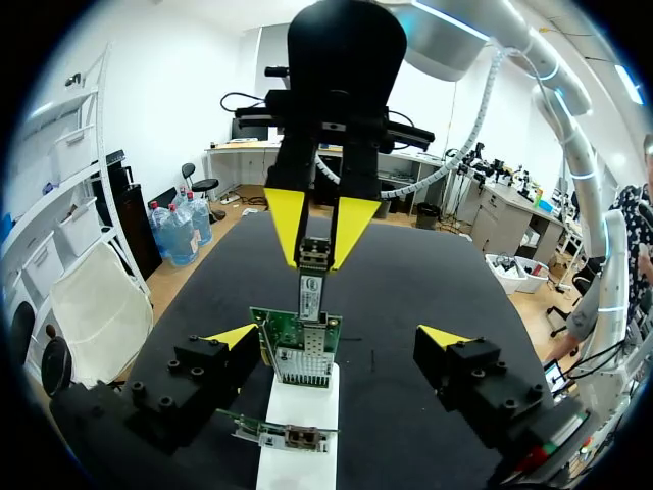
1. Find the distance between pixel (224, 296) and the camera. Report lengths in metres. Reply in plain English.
It's 0.328 meters away.
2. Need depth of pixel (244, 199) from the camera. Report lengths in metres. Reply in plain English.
Around 2.631 meters.
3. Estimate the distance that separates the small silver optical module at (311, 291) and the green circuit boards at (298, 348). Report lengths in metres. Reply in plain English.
About 0.069 meters apart.
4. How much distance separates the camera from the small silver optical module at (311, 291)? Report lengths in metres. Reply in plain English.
The small silver optical module at (311, 291) sits about 0.123 meters away.
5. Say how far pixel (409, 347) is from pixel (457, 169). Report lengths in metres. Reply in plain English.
About 2.402 meters, straight-line.
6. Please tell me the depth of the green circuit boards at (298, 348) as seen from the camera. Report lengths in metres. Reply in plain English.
Roughly 0.159 meters from the viewpoint.
